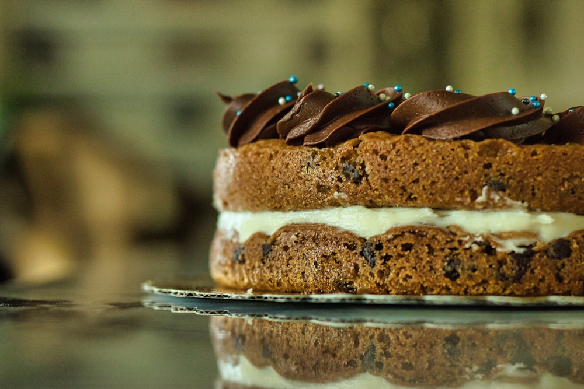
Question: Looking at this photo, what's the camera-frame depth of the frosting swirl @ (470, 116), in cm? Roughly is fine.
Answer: Roughly 35 cm from the viewpoint.

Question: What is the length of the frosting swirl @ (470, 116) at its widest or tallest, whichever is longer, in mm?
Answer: Best guess, 53 mm.

